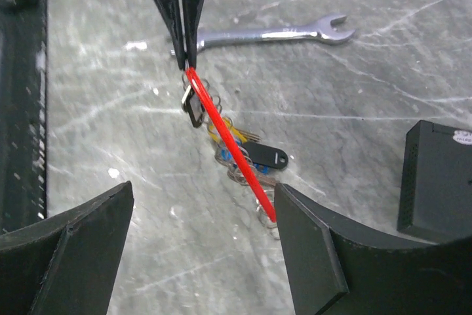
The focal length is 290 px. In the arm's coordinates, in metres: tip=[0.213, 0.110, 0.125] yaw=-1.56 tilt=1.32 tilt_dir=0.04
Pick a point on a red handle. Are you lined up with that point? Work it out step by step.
Red handle: pixel (196, 83)
Where the gripper would land if lowered straight down: (225, 234)
Offset right in the picture: about -0.005 m
Offset up in the picture: about 0.072 m
Picture right, in the arm's axes = (cos(yaw), sin(yaw)) = (cos(-1.56), sin(-1.56)) = (0.011, -1.000)
Picture up, in the arm's axes = (-sin(yaw), cos(yaw)) = (1.000, 0.011)
Move = offset right * picture right + offset up * picture up = -0.005 * (0.011, -1.000) + 0.072 * (1.000, 0.011) = (0.072, 0.006) m
Target = tip + move = (0.213, 0.110) + (0.072, 0.006) = (0.285, 0.116) m
Length of the move = sqrt(0.072^2 + 0.006^2) = 0.072 m
Lined up (within 0.02 m)? 0.072 >= 0.02, so no
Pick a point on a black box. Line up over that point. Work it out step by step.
Black box: pixel (443, 187)
Where the gripper would land if lowered straight down: (225, 234)
Offset right in the picture: about 0.179 m
Offset up in the picture: about 0.027 m
Picture right, in the arm's axes = (cos(yaw), sin(yaw)) = (cos(-1.56), sin(-1.56)) = (0.011, -1.000)
Picture up, in the arm's axes = (-sin(yaw), cos(yaw)) = (1.000, 0.011)
Move = offset right * picture right + offset up * picture up = 0.179 * (0.011, -1.000) + 0.027 * (1.000, 0.011) = (0.029, -0.179) m
Target = tip + move = (0.213, 0.110) + (0.029, -0.179) = (0.242, -0.069) m
Length of the move = sqrt(0.029^2 + (-0.179)^2) = 0.181 m
Lined up to begin with (within 0.02 m)? 0.181 >= 0.02, so no
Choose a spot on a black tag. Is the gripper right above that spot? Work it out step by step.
Black tag: pixel (265, 155)
Where the gripper would land if lowered straight down: (225, 234)
Offset right in the picture: about 0.041 m
Offset up in the picture: about 0.073 m
Picture right, in the arm's axes = (cos(yaw), sin(yaw)) = (cos(-1.56), sin(-1.56)) = (0.011, -1.000)
Picture up, in the arm's axes = (-sin(yaw), cos(yaw)) = (1.000, 0.011)
Move = offset right * picture right + offset up * picture up = 0.041 * (0.011, -1.000) + 0.073 * (1.000, 0.011) = (0.073, -0.040) m
Target = tip + move = (0.213, 0.110) + (0.073, -0.040) = (0.286, 0.070) m
Length of the move = sqrt(0.073^2 + (-0.040)^2) = 0.083 m
Lined up (within 0.02 m)? 0.083 >= 0.02, so no
